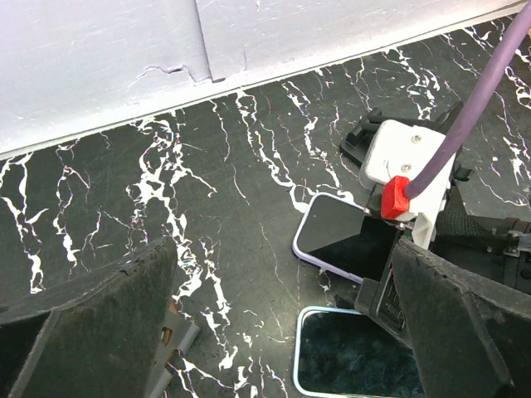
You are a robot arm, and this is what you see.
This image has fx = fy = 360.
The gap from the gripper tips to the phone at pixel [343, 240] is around 0.222 m.
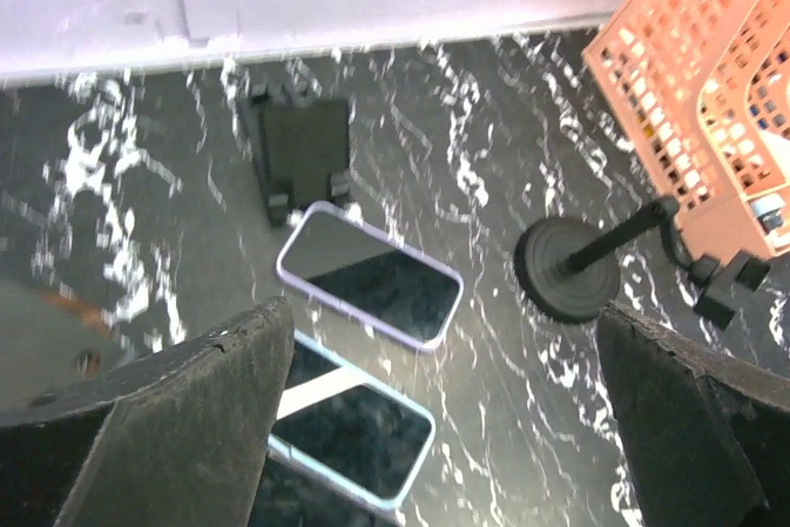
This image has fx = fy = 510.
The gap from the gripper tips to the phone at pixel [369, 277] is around 0.289 m.
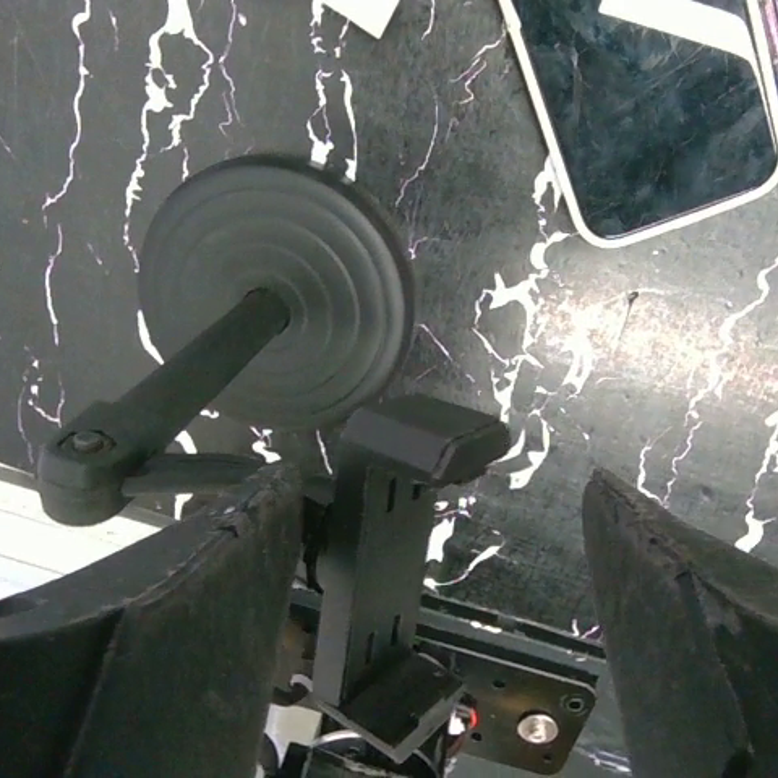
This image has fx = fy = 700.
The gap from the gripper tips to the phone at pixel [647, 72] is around 0.167 m.
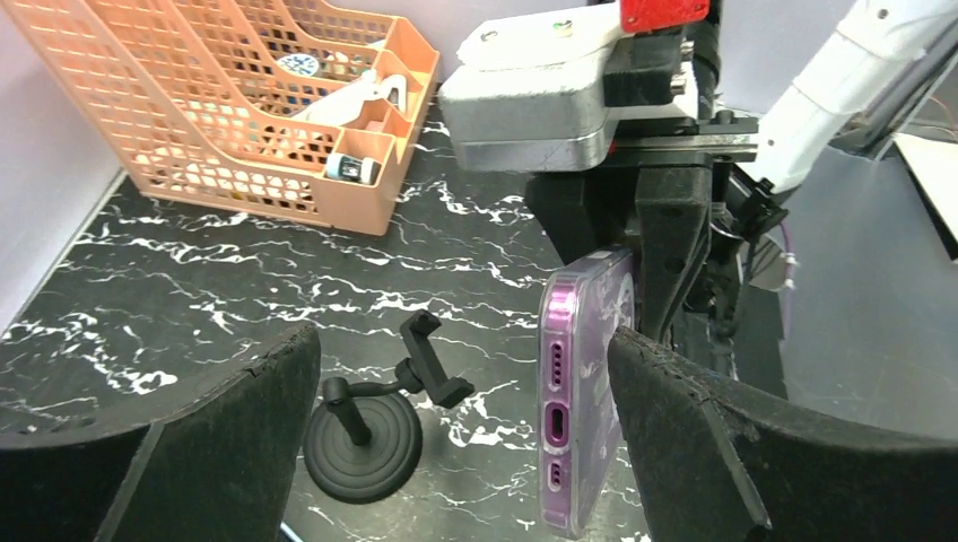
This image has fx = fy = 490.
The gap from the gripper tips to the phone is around 0.040 m.
